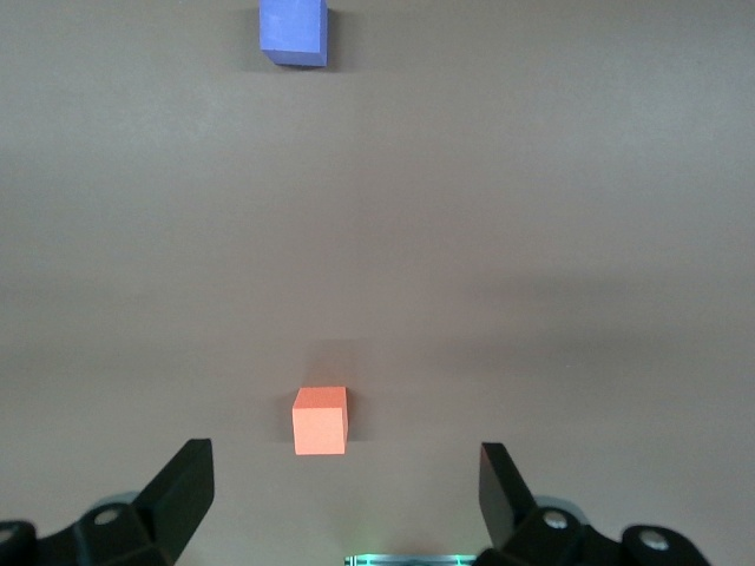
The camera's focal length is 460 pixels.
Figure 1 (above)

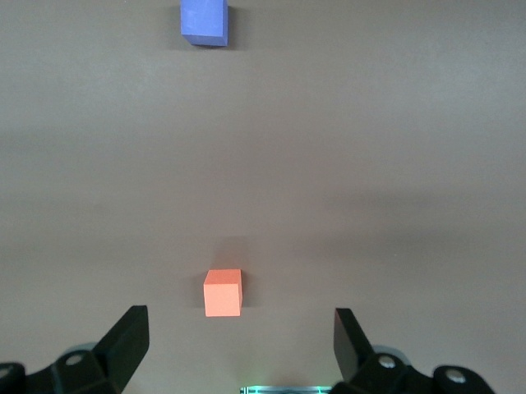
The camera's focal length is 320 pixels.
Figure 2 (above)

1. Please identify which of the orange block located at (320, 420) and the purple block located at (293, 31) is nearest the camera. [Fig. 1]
the purple block
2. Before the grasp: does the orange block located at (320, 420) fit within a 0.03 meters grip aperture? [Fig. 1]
nope
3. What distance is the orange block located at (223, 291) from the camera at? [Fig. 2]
around 0.549 meters
